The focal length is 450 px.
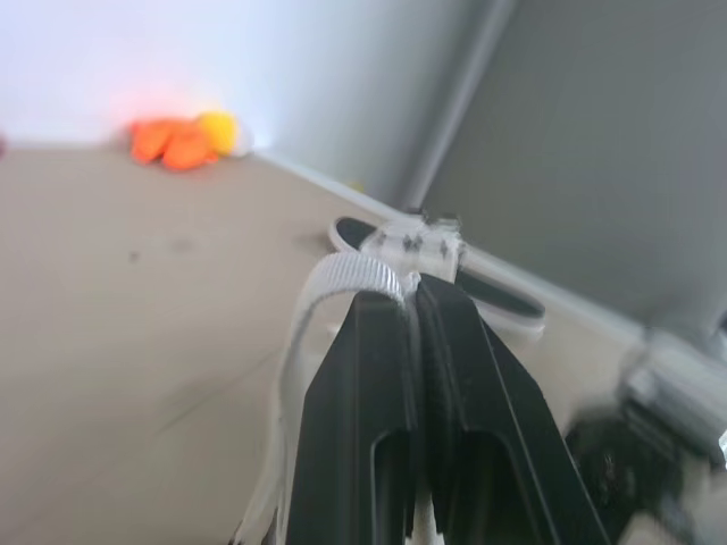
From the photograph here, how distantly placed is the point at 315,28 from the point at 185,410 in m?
0.793

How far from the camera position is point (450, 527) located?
62 mm

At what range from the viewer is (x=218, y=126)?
723mm

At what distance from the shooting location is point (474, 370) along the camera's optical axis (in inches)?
2.48

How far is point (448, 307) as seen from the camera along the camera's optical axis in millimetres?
75

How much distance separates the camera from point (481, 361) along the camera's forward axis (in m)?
0.065

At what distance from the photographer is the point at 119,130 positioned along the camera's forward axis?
594mm

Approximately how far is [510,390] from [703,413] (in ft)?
0.545

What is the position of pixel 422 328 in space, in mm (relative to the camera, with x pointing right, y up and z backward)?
(10, -10, -76)

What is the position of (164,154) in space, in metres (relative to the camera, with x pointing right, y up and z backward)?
(-0.292, 0.167, -0.640)

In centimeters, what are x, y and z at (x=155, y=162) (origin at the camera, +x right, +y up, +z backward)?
(-31.2, 15.9, -65.4)

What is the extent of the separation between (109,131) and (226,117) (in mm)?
198

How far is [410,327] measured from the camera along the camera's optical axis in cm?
7.7

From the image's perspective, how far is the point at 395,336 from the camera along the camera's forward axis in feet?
0.225

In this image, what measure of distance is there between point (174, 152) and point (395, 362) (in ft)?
2.183

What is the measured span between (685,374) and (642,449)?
0.038 m

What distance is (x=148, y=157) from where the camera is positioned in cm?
61.2

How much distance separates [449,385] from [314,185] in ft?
2.801
